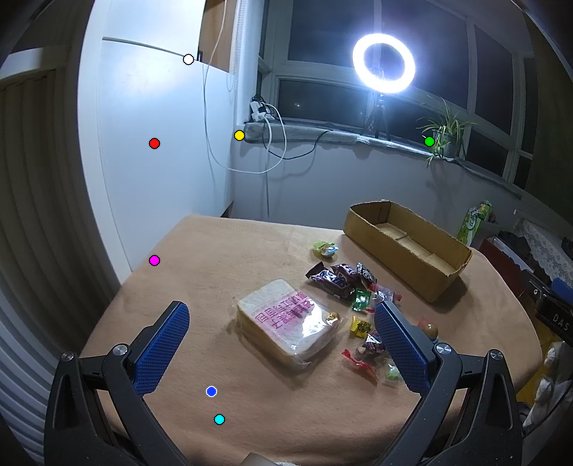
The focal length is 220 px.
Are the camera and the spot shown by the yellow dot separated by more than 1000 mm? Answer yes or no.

no

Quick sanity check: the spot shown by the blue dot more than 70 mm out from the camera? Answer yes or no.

yes

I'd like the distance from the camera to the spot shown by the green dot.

~640 mm

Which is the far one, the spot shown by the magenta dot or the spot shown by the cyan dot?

the spot shown by the magenta dot

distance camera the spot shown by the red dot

~338 mm

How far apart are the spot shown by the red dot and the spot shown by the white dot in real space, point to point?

~234 mm

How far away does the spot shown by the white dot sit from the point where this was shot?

~348 mm

